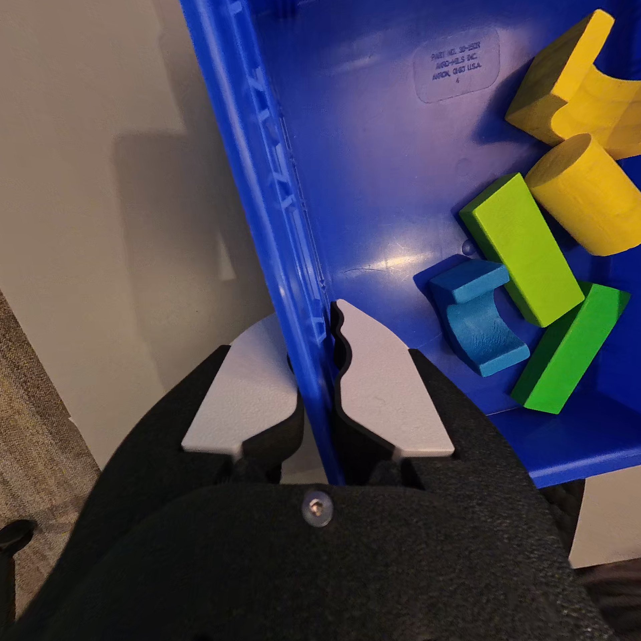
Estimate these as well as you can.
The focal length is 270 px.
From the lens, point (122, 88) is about 132 millimeters away.
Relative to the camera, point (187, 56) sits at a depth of 130 millimeters.
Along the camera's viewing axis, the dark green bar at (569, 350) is 171 millimeters out.
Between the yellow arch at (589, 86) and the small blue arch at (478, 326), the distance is 125 millimeters.
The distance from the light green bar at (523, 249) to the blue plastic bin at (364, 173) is 98 millimeters.
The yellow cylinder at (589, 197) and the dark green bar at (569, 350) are 92 millimeters apart.
